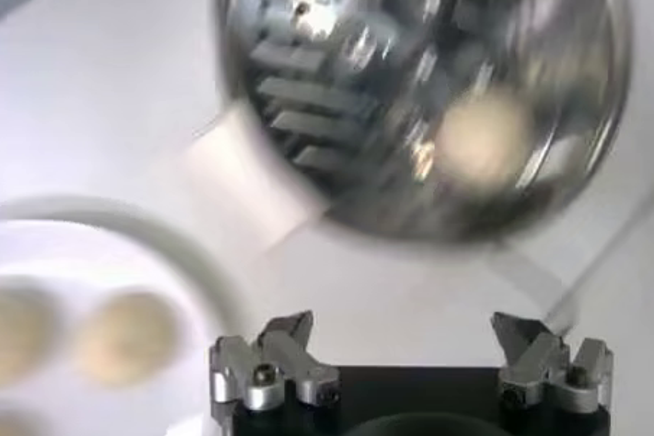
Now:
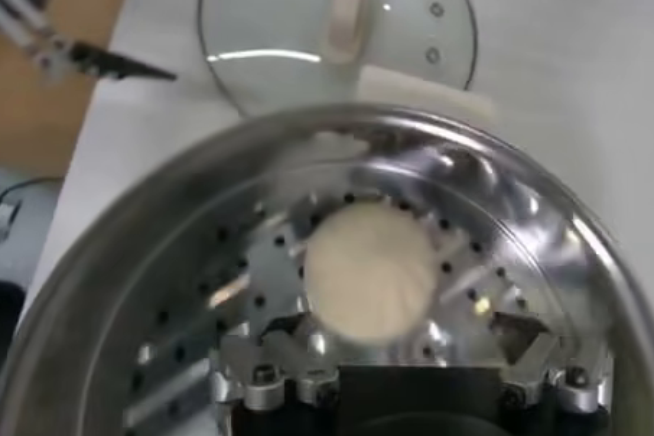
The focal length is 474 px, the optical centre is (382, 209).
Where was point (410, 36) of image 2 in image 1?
out of view
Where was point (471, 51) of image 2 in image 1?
out of view
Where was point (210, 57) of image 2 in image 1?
out of view
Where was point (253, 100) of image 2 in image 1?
out of view
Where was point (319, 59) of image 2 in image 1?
out of view
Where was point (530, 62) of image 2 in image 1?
out of view
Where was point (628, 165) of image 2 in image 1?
out of view
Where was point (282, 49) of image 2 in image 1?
out of view
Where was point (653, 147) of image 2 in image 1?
out of view
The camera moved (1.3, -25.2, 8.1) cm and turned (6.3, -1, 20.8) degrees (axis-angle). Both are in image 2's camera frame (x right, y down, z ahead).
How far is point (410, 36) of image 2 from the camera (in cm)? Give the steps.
Match in image 1: out of view, so can't triangulate
Estimated depth ≈ 51.3 cm
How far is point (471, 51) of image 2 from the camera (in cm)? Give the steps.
Match in image 1: out of view, so can't triangulate
Estimated depth ≈ 52.2 cm
